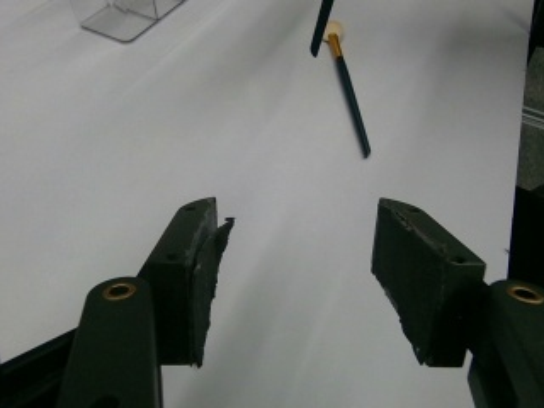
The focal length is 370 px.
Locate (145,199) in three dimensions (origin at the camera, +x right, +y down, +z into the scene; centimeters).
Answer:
(-8.0, -0.3, 23.1)

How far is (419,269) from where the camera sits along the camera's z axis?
0.264 feet

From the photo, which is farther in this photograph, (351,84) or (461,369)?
(351,84)

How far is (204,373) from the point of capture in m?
0.178

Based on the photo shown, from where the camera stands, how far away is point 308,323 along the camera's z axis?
194 mm

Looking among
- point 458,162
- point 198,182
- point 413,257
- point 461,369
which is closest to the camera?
point 413,257

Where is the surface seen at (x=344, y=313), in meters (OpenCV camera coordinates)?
(0.039, 0.059, 0.198)

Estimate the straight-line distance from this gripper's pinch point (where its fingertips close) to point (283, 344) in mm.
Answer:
98

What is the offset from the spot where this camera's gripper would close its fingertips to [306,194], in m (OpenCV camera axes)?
(0.015, -0.014, 0.127)

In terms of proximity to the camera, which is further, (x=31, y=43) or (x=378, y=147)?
(x=31, y=43)

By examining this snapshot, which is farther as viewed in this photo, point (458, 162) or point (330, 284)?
point (458, 162)

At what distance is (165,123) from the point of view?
0.269 meters

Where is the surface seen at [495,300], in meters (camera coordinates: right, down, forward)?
(0.040, 0.017, 0.066)

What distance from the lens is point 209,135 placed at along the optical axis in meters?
0.265

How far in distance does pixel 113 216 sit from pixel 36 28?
22.7cm

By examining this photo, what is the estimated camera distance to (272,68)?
0.311 meters

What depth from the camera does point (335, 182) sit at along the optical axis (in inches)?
9.75

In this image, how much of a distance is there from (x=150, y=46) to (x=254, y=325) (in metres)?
0.257

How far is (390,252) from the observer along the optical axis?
0.305ft

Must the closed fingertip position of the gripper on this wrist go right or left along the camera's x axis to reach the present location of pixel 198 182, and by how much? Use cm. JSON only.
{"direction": "left", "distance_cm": 5.6}

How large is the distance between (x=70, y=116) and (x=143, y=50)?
0.092 m

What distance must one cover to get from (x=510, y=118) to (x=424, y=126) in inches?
2.96

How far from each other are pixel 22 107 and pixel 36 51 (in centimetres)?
7.0

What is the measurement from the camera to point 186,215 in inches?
3.68

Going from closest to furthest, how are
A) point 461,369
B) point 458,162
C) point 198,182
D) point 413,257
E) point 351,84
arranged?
point 413,257
point 461,369
point 198,182
point 458,162
point 351,84

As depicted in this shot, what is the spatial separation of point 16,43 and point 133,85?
12.3 centimetres

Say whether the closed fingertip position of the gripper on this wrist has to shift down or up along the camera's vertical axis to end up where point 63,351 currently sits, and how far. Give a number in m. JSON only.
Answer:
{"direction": "down", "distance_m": 0.018}
